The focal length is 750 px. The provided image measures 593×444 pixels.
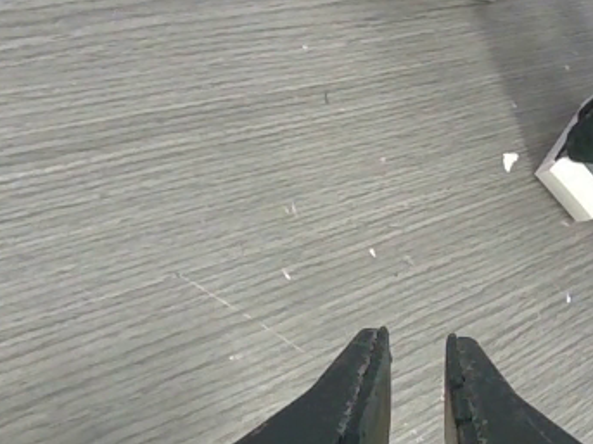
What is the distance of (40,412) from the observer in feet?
0.680

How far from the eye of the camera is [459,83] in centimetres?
30.5

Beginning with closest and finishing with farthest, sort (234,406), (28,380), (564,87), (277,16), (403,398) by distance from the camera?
(28,380) < (234,406) < (403,398) < (277,16) < (564,87)

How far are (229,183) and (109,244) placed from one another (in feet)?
0.140

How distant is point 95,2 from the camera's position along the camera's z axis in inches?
9.74

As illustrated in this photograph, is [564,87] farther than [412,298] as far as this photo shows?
Yes

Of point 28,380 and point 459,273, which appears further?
point 459,273

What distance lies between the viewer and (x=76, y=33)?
0.793 feet

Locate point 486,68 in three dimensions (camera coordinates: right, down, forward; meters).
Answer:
(0.082, -0.066, 0.314)

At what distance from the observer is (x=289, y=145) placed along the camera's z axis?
0.262 m

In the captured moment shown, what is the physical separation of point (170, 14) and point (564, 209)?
176 mm

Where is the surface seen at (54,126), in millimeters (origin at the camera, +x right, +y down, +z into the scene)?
(-68, -27, 231)

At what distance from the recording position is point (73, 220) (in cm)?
22.5

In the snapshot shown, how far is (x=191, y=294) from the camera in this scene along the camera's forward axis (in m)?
0.233

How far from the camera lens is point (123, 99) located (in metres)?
0.242

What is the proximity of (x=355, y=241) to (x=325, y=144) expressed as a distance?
3.6 cm

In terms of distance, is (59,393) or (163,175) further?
(163,175)

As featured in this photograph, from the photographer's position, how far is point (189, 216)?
240mm

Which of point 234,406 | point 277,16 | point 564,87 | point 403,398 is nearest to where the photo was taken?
point 234,406

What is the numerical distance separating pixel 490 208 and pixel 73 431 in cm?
17.2

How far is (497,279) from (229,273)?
10.9 centimetres

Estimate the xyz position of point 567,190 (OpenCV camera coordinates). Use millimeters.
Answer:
(113, -13, 299)

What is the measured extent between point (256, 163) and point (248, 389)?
74 mm
